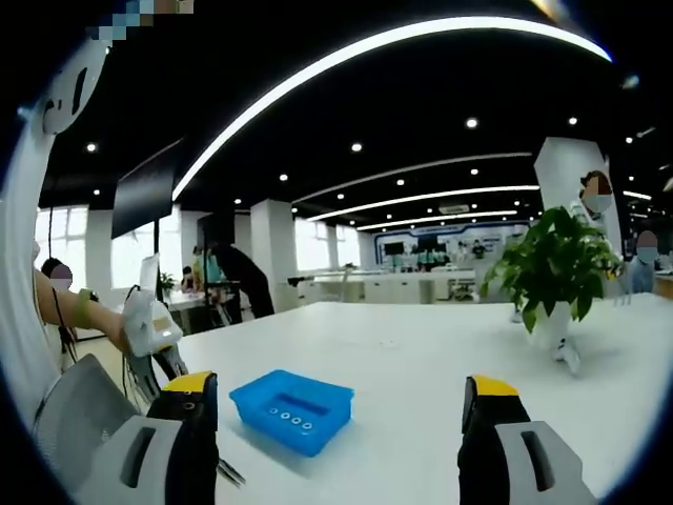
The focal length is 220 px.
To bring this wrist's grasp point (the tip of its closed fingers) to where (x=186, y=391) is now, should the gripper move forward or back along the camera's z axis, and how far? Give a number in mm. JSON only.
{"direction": "back", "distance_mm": 52}

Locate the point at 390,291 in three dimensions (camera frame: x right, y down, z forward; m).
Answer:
(0.639, 0.275, 2.732)

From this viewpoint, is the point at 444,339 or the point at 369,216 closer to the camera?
the point at 444,339

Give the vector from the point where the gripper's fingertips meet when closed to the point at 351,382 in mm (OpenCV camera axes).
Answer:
(21, 168, 289)

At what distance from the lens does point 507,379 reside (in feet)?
0.986

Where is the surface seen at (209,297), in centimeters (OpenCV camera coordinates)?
(-127.7, 26.7, 191.2)

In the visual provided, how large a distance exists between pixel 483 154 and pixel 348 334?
3643mm

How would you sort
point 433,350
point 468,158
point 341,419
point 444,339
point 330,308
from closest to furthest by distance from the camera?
point 341,419
point 433,350
point 444,339
point 330,308
point 468,158

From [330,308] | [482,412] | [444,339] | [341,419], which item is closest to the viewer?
[482,412]

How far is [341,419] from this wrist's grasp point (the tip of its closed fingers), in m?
0.202

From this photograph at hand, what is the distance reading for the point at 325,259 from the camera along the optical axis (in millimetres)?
5328

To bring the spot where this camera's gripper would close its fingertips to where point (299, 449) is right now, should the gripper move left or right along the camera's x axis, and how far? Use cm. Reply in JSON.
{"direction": "left", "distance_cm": 5.7}

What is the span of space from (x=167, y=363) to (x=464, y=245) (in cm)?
513.3

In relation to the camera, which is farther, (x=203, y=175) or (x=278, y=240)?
(x=278, y=240)

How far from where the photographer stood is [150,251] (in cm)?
289.3

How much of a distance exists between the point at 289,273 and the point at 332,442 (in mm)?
4236

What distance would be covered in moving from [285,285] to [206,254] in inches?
89.30

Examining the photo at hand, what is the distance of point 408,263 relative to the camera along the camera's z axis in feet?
15.583

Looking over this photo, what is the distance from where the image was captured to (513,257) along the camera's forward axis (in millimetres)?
414

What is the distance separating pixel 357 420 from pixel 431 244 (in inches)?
185.96

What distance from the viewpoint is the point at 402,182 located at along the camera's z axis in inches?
161.61

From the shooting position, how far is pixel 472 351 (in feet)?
1.508

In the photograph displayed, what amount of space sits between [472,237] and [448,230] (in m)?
0.608

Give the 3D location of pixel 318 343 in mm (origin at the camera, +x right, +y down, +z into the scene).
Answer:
(-68, 230, 668)

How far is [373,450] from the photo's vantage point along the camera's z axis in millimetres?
216

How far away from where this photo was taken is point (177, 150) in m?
0.665

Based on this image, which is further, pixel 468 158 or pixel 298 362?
pixel 468 158
